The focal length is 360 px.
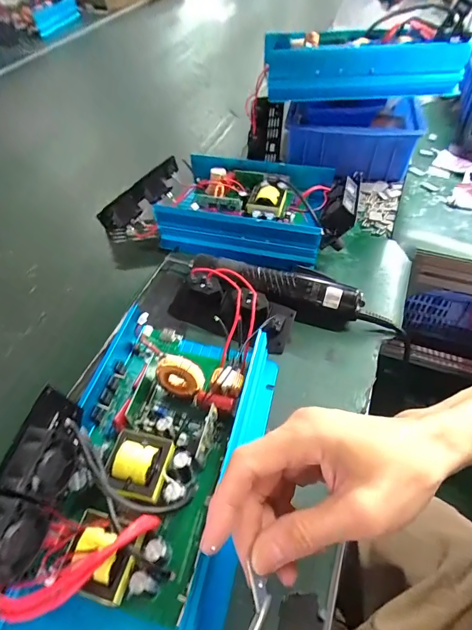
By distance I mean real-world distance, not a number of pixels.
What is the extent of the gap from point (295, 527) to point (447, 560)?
0.304m

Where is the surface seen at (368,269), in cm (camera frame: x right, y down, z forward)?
(16.7, -5.7, 45.5)

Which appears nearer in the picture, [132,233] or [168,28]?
[132,233]

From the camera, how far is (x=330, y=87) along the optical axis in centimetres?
49.4

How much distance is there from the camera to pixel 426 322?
110.2 cm

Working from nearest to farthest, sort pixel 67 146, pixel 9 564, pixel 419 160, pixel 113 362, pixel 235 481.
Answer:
pixel 235 481 < pixel 9 564 < pixel 113 362 < pixel 419 160 < pixel 67 146

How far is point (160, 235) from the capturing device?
49.5 centimetres

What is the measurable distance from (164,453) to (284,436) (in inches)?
5.04

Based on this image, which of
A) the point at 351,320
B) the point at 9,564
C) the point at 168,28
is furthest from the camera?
the point at 168,28

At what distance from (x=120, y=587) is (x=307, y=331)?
0.926 ft

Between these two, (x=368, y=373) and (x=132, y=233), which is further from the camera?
(x=132, y=233)

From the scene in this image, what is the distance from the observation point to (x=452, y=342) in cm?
112.3

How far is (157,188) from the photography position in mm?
507

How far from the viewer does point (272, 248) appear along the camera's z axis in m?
0.462

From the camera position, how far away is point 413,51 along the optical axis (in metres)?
0.434

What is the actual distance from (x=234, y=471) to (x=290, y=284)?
0.824ft

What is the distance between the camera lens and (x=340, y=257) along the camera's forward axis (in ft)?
1.551

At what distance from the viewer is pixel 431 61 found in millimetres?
447

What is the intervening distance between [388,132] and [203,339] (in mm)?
388

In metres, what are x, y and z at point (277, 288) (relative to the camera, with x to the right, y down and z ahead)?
(0.047, -0.030, 0.409)

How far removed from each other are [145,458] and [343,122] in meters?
0.506

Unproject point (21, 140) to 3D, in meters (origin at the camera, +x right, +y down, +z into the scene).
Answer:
(-0.506, -0.410, 0.853)

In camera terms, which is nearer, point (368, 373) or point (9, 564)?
point (9, 564)
